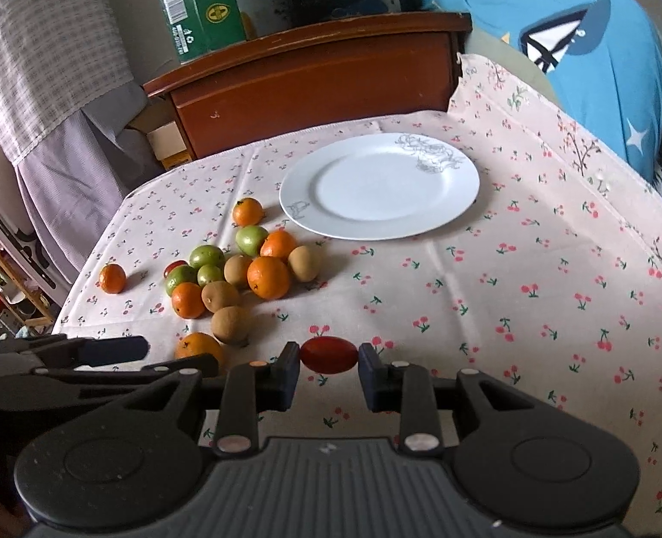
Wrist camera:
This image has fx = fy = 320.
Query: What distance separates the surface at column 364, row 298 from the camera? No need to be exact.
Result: Looks like 22 centimetres.
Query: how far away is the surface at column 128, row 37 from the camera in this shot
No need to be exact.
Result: The surface at column 128, row 37 sits about 56 centimetres away.
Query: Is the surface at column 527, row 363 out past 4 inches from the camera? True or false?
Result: true
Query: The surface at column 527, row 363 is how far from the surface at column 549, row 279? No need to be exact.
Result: approx 7 centimetres
